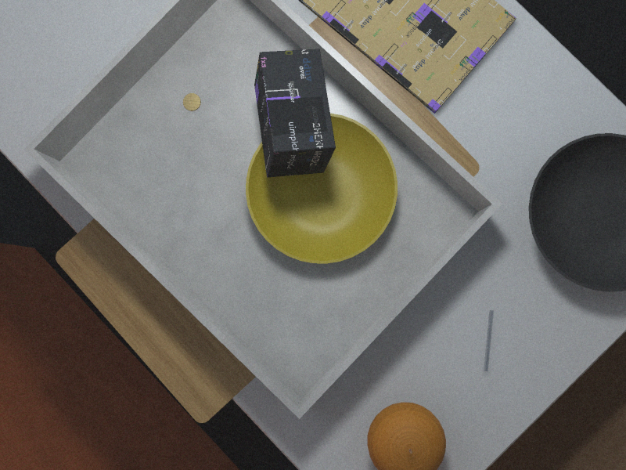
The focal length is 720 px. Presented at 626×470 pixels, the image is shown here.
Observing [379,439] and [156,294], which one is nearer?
[379,439]

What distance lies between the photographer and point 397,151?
819mm

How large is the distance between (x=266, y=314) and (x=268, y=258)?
0.207 feet

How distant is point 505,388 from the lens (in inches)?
31.43

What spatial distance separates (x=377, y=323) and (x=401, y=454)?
132mm

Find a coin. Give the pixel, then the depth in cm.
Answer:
(192, 102), 82.9 cm

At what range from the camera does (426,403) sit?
800 millimetres

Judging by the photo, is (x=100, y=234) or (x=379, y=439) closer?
(x=379, y=439)

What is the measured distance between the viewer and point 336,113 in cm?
82.5

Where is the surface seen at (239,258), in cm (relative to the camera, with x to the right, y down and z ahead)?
(-8.2, 2.7, 81.5)

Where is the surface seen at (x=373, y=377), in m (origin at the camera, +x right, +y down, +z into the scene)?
(0.067, 0.158, 0.804)

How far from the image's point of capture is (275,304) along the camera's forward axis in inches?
31.90

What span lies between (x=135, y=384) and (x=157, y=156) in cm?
90.5

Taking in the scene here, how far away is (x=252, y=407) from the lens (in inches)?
31.69

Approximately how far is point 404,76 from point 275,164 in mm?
197

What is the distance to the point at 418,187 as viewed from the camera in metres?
0.815

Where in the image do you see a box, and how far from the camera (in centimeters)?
[293, 113], 71.3 centimeters

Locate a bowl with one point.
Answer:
(328, 199)

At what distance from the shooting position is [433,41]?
81.9 centimetres
